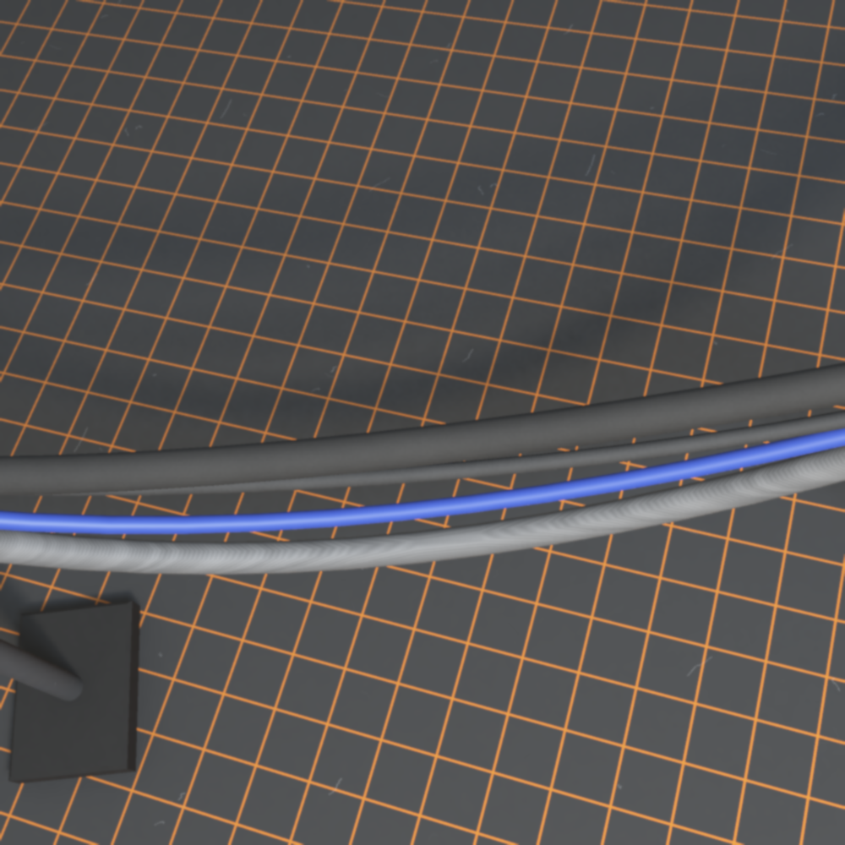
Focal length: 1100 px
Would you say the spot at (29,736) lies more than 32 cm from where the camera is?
yes
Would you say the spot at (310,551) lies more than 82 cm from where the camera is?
no
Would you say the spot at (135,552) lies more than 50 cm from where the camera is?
no
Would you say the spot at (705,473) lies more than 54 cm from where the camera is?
no
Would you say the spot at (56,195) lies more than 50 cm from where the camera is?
yes
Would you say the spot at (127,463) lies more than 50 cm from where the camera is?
no
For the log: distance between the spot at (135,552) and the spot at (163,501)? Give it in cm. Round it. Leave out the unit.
22
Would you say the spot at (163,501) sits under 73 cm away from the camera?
yes
